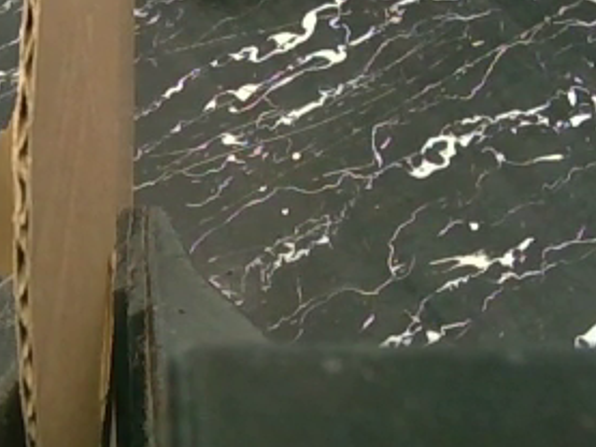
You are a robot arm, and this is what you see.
Seen from the camera, pixel column 207, row 243 lies at a depth of 0.604 m.
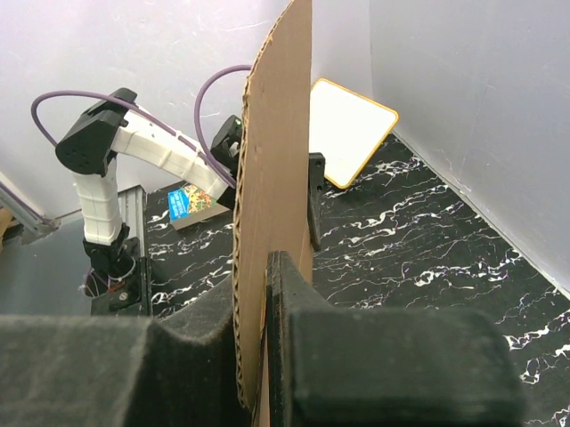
Seen from the camera, pixel column 375, row 227 lies at a depth of 0.752 m.
